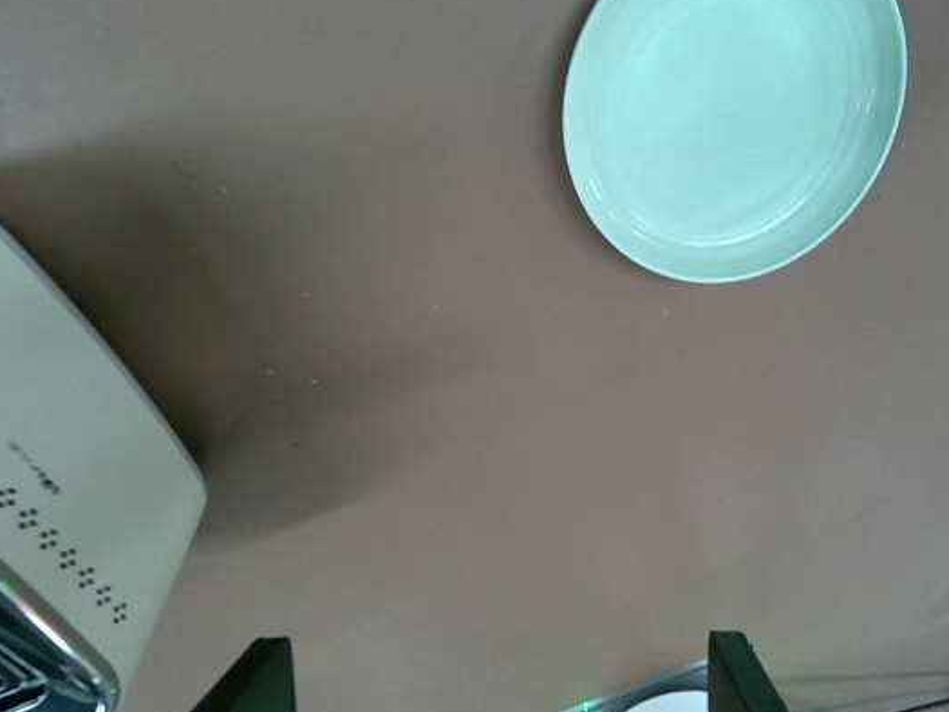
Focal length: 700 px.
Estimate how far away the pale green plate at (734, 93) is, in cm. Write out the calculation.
Physical size ~ 19.6 cm
Edge pixels: (564, 112), (899, 112)
Size in pixels = 899 - 564 = 335 px
Depth = focal length * physical size / size in pixels = 700 * 19.6 / 335 = 41.0 cm
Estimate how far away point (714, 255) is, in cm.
43.9
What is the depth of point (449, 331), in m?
0.45
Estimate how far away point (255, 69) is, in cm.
36.3
